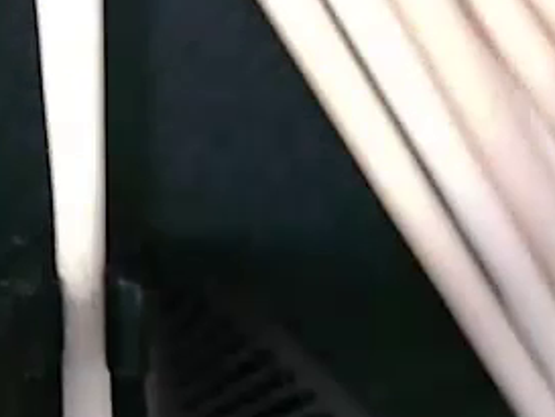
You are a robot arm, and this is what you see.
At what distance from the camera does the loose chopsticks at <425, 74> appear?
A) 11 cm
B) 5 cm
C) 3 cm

A) 11 cm

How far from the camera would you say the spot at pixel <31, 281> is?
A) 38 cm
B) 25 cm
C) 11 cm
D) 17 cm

C) 11 cm

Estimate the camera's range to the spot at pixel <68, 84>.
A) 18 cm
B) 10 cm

B) 10 cm

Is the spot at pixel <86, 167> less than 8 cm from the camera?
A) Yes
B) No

B) No

